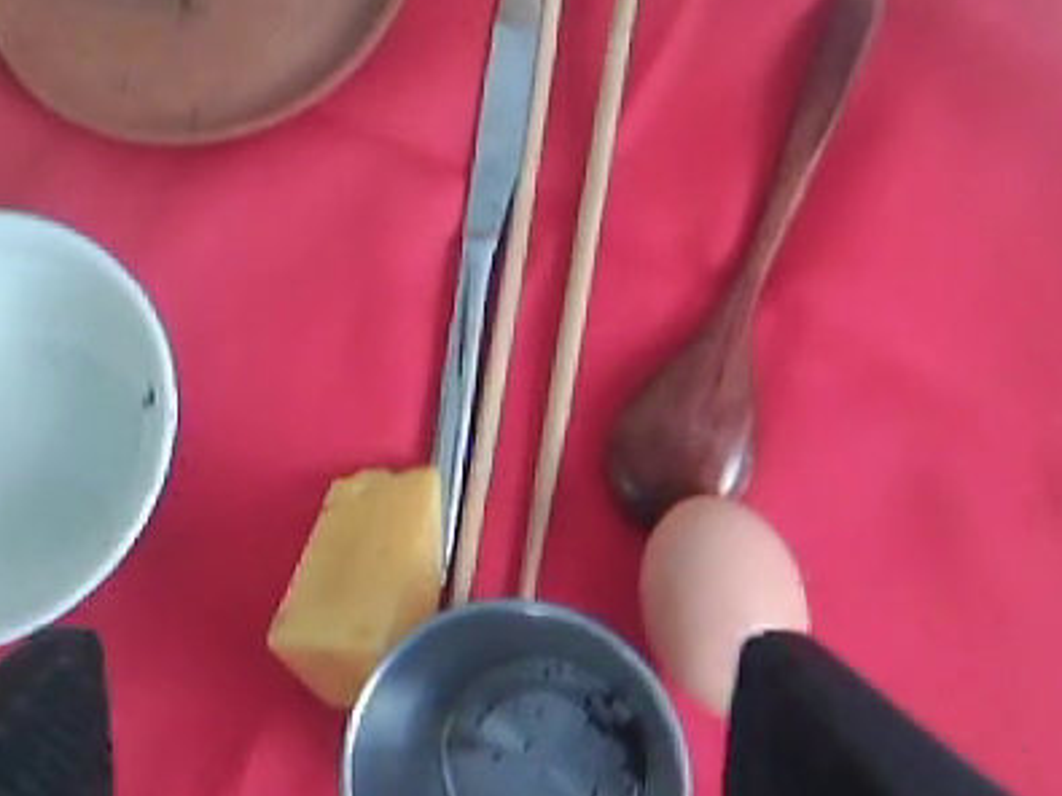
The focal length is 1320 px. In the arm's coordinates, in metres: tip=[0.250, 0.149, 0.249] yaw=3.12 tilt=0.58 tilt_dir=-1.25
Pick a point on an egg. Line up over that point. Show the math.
Egg: at (721, 582)
Spot straight below the gripper: (586, 655)
Offset right in the image ≈ 0.033 m
Offset up in the image ≈ 0.019 m
Image right, in the arm's axes = (cos(yaw), sin(yaw)) = (cos(3.12), sin(3.12)) = (-1.000, 0.022)
Image up, in the arm's axes = (-sin(yaw), cos(yaw)) = (-0.022, -1.000)
Move = offset right × image right + offset up × image up = 0.033 × (-1.000, 0.022) + 0.019 × (-0.022, -1.000) = (-0.033, -0.018) m
New position = tip + move = (0.250, 0.149) + (-0.033, -0.018) = (0.217, 0.131) m
Distance to move = √((-0.033)² + (-0.018)²) = 0.038 m
Already lined up (within 0.02 m)? 0.038 ≥ 0.02, so no
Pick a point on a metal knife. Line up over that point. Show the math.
Metal knife: at (512, 65)
Spot straight below the gripper: (586, 655)
Offset right in the image ≈ -0.027 m
Offset up in the image ≈ 0.181 m
Image right, in the arm's axes = (cos(yaw), sin(yaw)) = (cos(3.12), sin(3.12)) = (-1.000, 0.022)
Image up, in the arm's axes = (-sin(yaw), cos(yaw)) = (-0.022, -1.000)
Move = offset right × image right + offset up × image up = -0.027 × (-1.000, 0.022) + 0.181 × (-0.022, -1.000) = (0.023, -0.182) m
New position = tip + move = (0.250, 0.149) + (0.023, -0.182) = (0.273, -0.033) m
Distance to move = √(0.023² + (-0.182)²) = 0.183 m
Already lined up (within 0.02 m)? 0.183 ≥ 0.02, so no
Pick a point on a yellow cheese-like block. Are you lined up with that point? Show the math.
Yellow cheese-like block: at (369, 576)
Spot straight below the gripper: (586, 655)
Offset right in the image ≈ -0.059 m
Offset up in the image ≈ 0.019 m
Image right, in the arm's axes = (cos(yaw), sin(yaw)) = (cos(3.12), sin(3.12)) = (-1.000, 0.022)
Image up, in the arm's axes = (-sin(yaw), cos(yaw)) = (-0.022, -1.000)
Move = offset right × image right + offset up × image up = -0.059 × (-1.000, 0.022) + 0.019 × (-0.022, -1.000) = (0.059, -0.020) m
New position = tip + move = (0.250, 0.149) + (0.059, -0.020) = (0.309, 0.129) m
Distance to move = √(0.059² + (-0.020)²) = 0.062 m
Lined up (within 0.02 m)? 0.062 ≥ 0.02, so no
